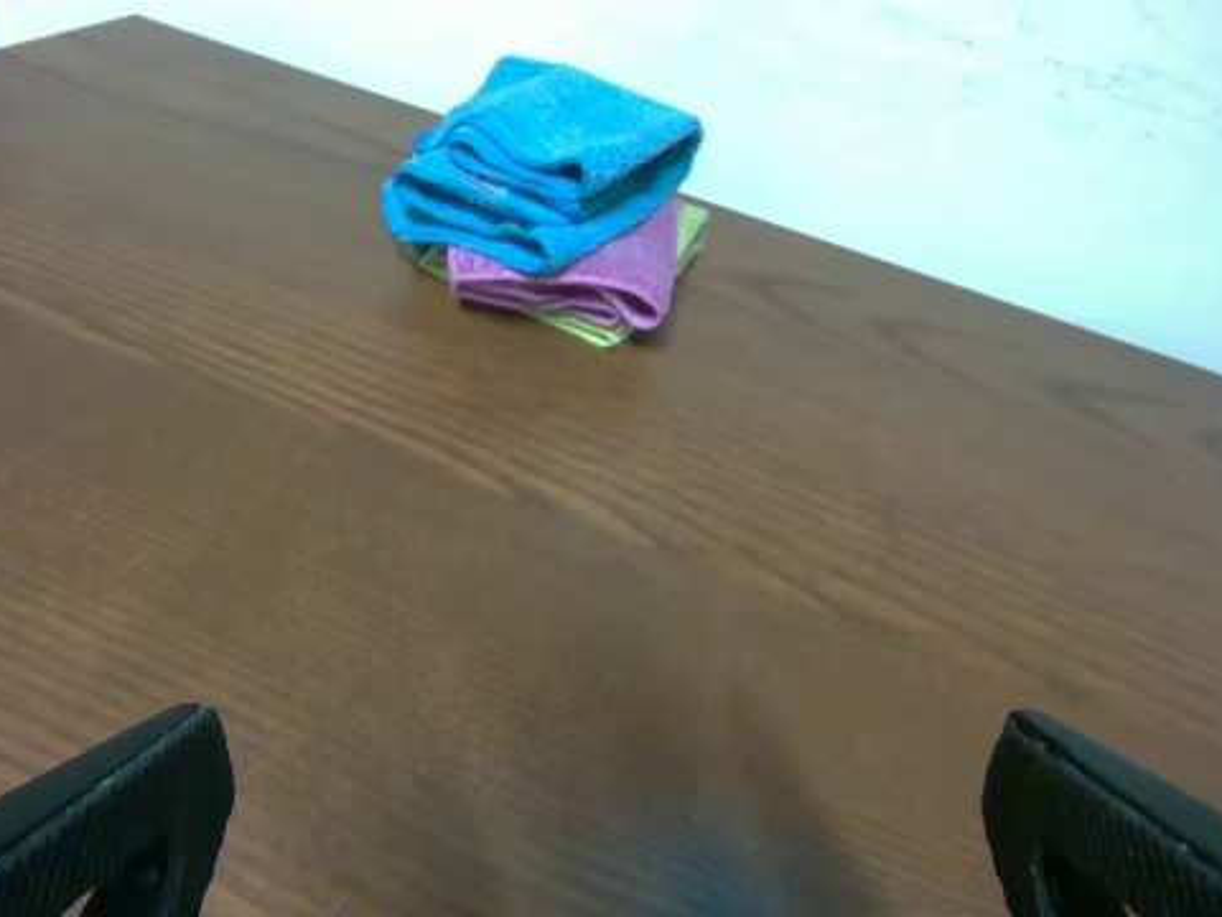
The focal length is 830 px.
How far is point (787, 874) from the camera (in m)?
0.241
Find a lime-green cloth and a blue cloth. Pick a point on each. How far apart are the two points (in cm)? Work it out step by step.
Lime-green cloth: pixel (428, 255), depth: about 42.6 cm
Blue cloth: pixel (553, 161), depth: about 38.0 cm
Offset across the image: about 7.4 cm
Depth offset = 42.6 - 38.0 = 4.6 cm
Total distance = sqrt(offset across the image^2 + depth offset^2) = sqrt(7.4^2 + 4.6^2) = 8.7 cm
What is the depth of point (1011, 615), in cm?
34.3
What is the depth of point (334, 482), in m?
0.318
